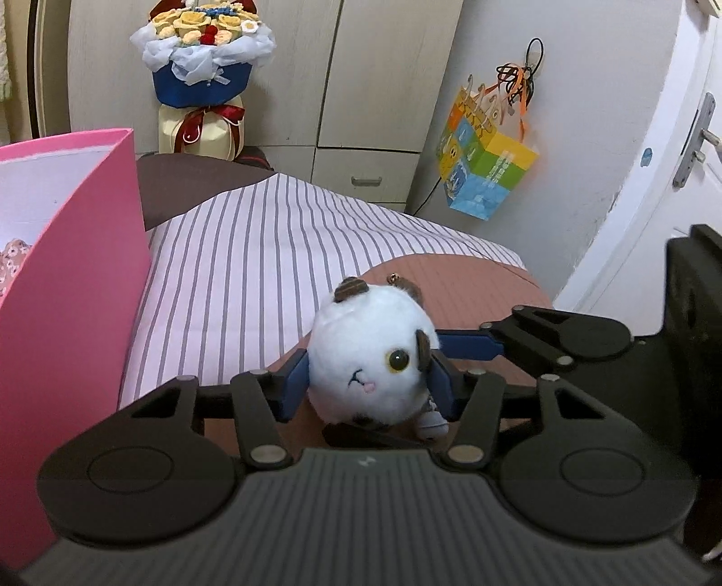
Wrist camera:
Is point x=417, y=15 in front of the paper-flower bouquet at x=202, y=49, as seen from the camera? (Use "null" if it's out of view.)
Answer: No.
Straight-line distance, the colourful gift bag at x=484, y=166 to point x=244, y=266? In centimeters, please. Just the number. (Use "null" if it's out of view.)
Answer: 51
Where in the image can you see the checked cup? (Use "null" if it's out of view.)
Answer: null
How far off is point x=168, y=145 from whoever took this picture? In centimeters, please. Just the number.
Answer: 54
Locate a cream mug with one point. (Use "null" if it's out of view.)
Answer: null
